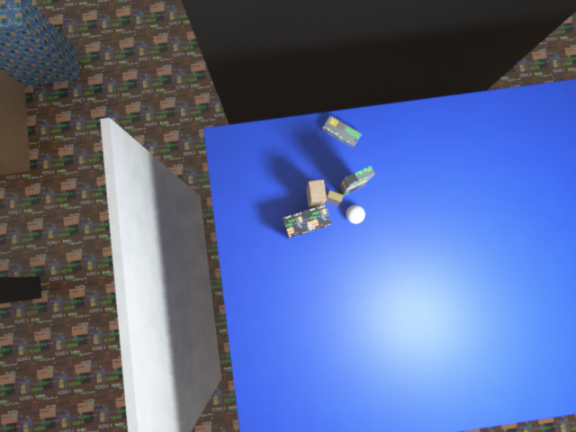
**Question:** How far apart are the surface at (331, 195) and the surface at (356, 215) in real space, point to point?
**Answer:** Around 77 mm

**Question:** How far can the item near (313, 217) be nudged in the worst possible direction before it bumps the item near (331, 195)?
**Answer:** Around 17 mm

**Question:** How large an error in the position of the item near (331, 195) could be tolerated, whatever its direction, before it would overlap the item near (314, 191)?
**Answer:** Around 6 mm

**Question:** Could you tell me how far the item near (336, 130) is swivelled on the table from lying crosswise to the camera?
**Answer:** Around 31 deg

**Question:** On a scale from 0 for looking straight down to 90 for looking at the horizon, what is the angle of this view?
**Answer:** Around 7 deg

